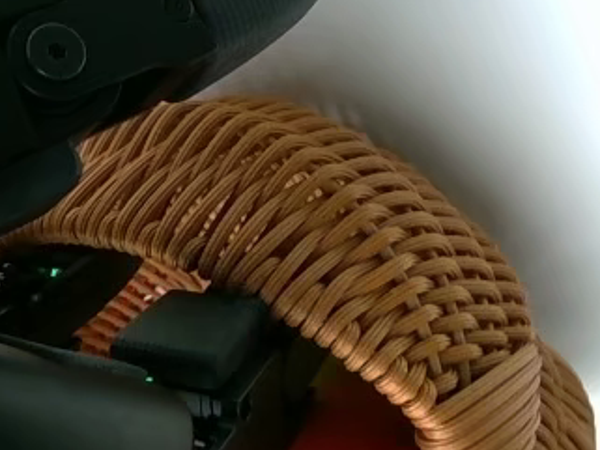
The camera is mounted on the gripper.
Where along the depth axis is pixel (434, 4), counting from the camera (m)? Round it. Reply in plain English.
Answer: 0.17 metres or so.
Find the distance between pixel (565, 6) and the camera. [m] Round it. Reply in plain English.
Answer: Looks like 0.16 metres.
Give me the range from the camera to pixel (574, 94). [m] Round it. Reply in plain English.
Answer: 0.17 metres, roughly.
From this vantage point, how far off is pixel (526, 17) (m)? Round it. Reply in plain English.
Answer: Close to 0.16 metres.
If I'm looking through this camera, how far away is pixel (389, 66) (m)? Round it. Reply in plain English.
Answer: I'd estimate 0.18 metres.
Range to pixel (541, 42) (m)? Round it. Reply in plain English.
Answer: Pixel (541, 42) sits about 0.17 metres away.
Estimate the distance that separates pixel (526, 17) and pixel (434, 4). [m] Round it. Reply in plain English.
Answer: Looks like 0.02 metres.
